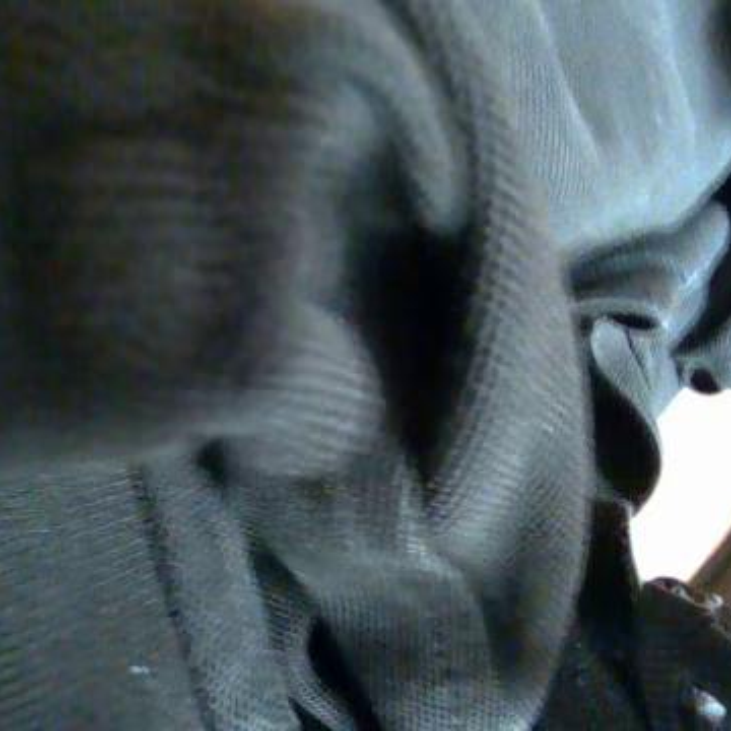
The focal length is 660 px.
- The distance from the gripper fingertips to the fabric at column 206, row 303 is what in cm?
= 5.4
